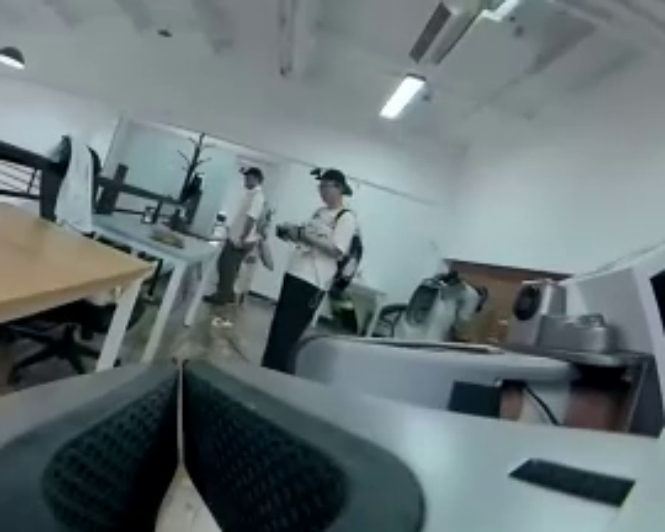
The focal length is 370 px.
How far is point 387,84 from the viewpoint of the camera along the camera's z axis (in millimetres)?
5019

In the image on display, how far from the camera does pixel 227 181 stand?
17.598 feet

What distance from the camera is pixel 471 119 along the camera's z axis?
5.18 m

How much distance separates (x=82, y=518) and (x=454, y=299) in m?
4.07

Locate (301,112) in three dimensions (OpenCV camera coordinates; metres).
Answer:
(-0.363, -2.309, 5.433)

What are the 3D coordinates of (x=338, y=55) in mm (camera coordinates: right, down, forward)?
(239, -2715, 4575)

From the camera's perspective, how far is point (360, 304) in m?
5.62

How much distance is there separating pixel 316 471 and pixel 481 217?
17.779 feet

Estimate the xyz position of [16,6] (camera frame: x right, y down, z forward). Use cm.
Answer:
(-500.7, -438.2, 366.2)

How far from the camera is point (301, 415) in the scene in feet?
0.28

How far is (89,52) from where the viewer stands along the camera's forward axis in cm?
456.9

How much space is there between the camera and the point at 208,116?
16.911 feet

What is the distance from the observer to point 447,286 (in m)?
3.89

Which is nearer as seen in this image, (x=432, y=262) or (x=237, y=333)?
(x=237, y=333)

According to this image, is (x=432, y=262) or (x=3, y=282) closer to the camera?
(x=3, y=282)

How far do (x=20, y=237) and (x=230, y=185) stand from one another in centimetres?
466.1

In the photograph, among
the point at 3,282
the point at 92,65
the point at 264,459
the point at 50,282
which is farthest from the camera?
the point at 92,65

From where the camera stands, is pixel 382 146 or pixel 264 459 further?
pixel 382 146

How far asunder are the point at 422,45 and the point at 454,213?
3235mm

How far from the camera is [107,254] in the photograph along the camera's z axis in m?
1.21

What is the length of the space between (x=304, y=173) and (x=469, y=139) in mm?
2564

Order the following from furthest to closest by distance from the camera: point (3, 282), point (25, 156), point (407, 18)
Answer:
point (407, 18) → point (25, 156) → point (3, 282)

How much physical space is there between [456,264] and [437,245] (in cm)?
62.2
